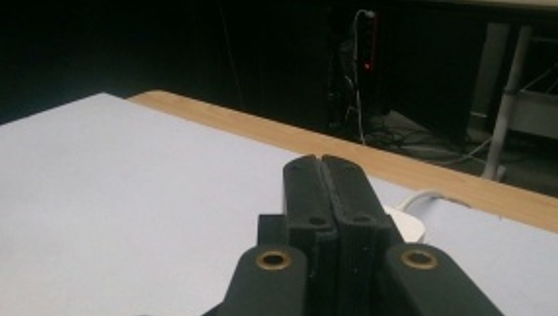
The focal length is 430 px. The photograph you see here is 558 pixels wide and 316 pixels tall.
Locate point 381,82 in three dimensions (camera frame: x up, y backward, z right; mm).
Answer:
(391, -2226, 533)

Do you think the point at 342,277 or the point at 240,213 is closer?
the point at 342,277

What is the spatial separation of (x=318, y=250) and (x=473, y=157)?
6.659ft

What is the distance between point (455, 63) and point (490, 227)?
1653mm

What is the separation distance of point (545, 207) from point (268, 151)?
0.295 meters

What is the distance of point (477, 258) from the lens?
0.331 meters

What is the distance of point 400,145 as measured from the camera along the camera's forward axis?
6.618ft

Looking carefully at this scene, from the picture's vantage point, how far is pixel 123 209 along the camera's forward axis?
393 millimetres

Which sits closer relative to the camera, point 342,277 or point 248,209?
point 342,277

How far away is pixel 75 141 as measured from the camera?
527 millimetres

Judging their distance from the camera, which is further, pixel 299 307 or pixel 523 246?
pixel 523 246

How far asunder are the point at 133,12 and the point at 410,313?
1.219 meters

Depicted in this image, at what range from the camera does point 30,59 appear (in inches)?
34.48

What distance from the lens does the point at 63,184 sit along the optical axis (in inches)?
17.10

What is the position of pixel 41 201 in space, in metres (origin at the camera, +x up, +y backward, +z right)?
(-0.043, -0.407, -0.231)

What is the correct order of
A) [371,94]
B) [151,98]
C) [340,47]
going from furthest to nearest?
[371,94]
[340,47]
[151,98]

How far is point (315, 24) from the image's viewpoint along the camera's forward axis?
64.77 inches

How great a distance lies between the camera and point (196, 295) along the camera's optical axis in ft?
0.974

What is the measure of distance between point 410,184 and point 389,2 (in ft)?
2.488

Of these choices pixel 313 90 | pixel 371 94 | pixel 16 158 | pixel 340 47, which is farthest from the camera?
pixel 371 94

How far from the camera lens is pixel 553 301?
29.2cm

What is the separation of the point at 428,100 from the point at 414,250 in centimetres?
207.5

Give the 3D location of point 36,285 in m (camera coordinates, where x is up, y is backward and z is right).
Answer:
(-0.094, -0.306, -0.178)
